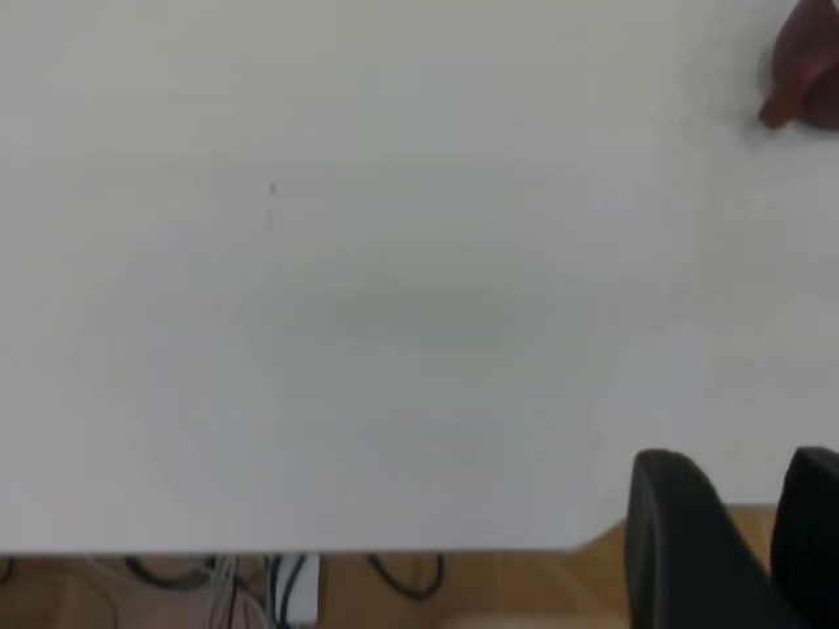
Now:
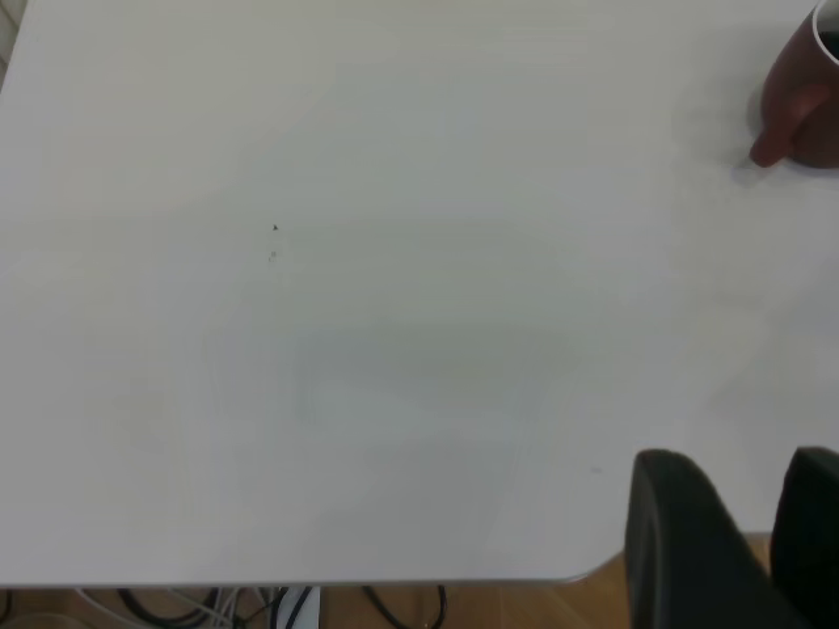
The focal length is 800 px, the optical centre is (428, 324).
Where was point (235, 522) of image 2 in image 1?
[231, 490]
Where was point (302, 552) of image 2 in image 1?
[298, 520]
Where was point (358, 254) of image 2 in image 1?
[355, 219]
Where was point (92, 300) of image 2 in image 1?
[83, 265]
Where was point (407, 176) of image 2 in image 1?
[405, 137]
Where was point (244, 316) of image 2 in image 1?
[239, 282]
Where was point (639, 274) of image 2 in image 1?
[642, 240]
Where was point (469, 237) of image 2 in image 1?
[469, 201]
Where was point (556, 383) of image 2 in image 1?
[556, 351]
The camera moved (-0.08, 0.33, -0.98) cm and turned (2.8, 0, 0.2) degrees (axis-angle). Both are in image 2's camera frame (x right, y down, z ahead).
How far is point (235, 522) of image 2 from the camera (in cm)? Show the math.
Match in image 1: (231, 490)
Lens distortion: small
With the camera's turn undone = (231, 490) rotated by (-2.8, 0, -0.2) degrees = (229, 532)
Shift in y = 532 - 522 = 10 px
Pixels from centre = 532 - 324 = 208 px
Depth = (focal length × move down - pixels from centre × move ahead) / shift = (800 × 0.33 - 208 × (-0.98)) / 10 = (264 - (-203.84)) / 10 = 467.84 / 10 = 46.8 cm
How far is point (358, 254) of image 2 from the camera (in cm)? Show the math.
Match in image 1: (355, 219)
Lens distortion: small
With the camera's turn undone = (355, 219) rotated by (-2.8, 0, -0.2) degrees = (355, 259)
Shift in y = 259 - 254 = 5 px, too small to triangulate
Depth ≈ 53.8 cm
